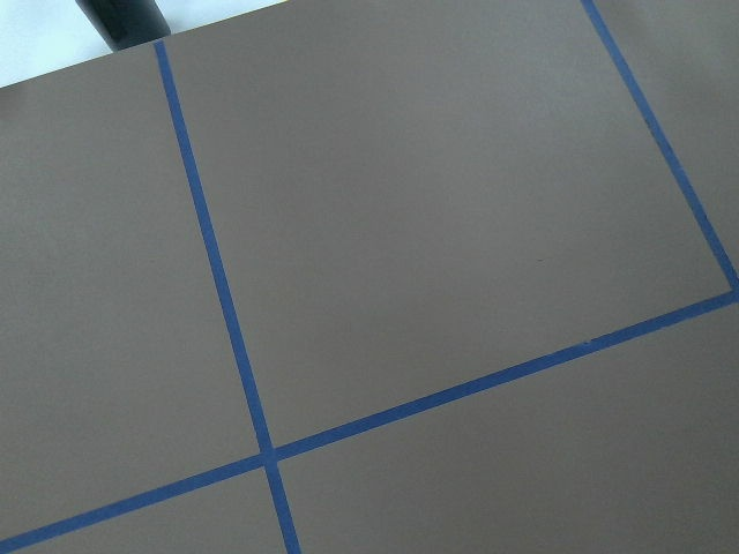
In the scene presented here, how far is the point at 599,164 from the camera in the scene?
46.7 centimetres

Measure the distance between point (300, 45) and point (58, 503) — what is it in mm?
439

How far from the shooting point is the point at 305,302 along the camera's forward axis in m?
0.443

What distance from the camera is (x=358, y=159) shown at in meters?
0.474

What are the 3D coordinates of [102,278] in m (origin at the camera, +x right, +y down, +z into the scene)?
(-0.226, -0.001, 0.453)

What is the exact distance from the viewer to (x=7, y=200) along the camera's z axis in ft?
1.555

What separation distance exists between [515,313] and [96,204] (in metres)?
0.371

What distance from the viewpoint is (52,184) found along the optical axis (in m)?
0.476

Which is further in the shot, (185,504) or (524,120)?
(524,120)

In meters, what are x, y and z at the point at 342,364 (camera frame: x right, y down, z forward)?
(-0.022, 0.067, 0.430)

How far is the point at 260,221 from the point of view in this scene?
46.2 cm

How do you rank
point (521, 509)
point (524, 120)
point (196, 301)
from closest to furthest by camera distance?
point (521, 509), point (196, 301), point (524, 120)

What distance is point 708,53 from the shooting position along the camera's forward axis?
1.615 feet

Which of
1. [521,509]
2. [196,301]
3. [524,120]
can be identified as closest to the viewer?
[521,509]

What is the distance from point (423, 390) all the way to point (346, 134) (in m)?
0.234

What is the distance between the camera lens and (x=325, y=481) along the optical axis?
408 millimetres

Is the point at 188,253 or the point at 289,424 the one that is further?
the point at 188,253

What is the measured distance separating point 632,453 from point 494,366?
4.69 inches

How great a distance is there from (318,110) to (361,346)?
21.9 centimetres

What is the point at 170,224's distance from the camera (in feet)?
1.522

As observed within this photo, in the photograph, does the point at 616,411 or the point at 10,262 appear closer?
the point at 616,411

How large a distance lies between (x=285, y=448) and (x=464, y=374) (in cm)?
15.1

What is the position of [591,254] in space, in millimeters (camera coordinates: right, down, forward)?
(184, -21, 446)
